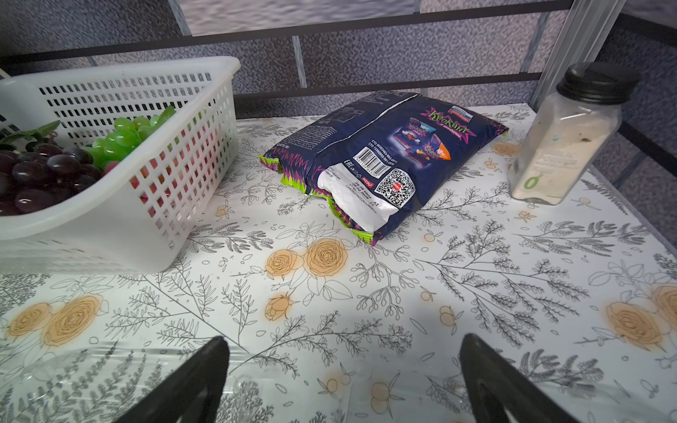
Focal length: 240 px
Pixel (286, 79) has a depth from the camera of 40.9 centimetres.
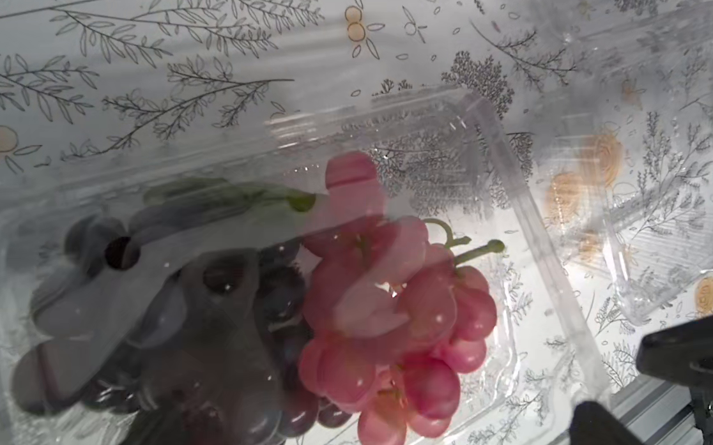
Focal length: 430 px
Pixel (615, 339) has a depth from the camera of 30.2 centimetres.
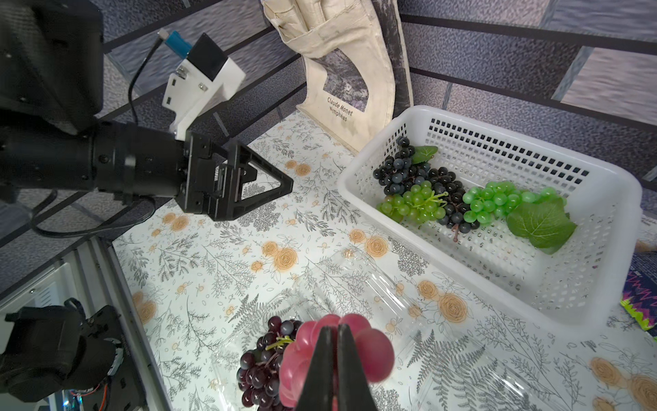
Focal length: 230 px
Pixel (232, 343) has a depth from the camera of 36.5 centimetres.
